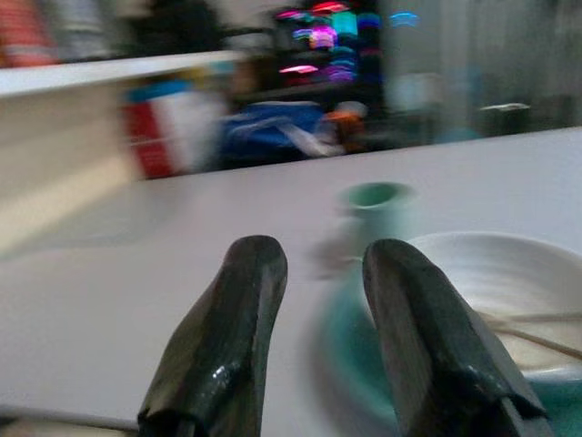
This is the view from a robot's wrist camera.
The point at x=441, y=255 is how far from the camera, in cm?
33.4 cm
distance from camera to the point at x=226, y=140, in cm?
96.9 cm
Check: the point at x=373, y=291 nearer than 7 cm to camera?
No
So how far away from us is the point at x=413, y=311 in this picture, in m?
0.067 m
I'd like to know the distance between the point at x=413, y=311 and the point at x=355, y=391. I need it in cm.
21.5 cm
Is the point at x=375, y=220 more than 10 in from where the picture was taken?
Yes
